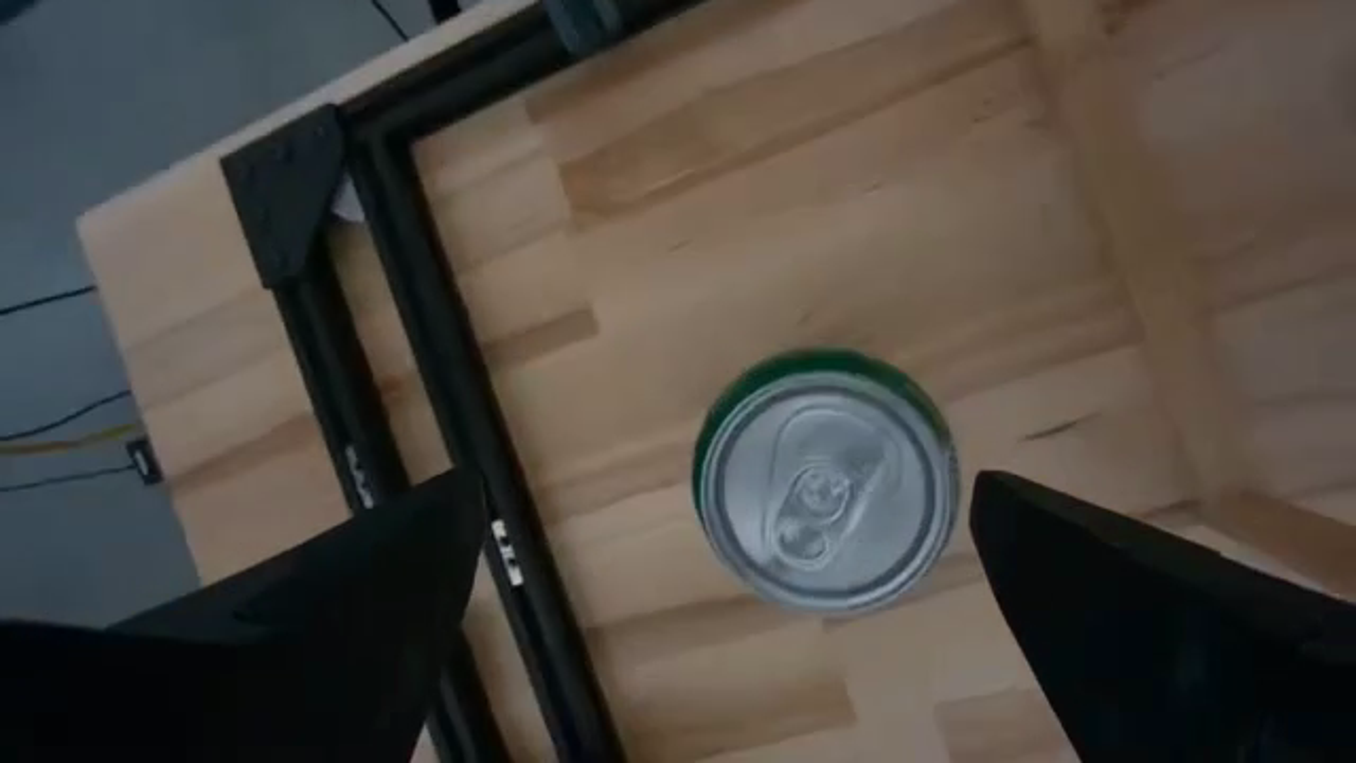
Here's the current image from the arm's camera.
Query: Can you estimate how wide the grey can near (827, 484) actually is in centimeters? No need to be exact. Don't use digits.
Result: six centimetres
